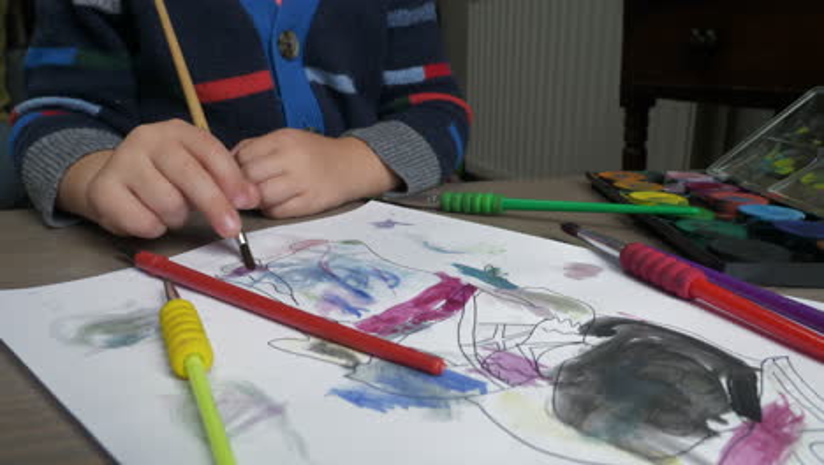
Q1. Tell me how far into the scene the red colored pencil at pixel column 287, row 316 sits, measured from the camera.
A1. 321 mm

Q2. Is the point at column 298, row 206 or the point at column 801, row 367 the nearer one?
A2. the point at column 801, row 367

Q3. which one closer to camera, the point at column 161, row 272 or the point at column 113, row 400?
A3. the point at column 113, row 400

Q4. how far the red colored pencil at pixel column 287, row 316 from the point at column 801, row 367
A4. 197 mm

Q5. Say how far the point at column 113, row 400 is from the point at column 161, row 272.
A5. 100 mm

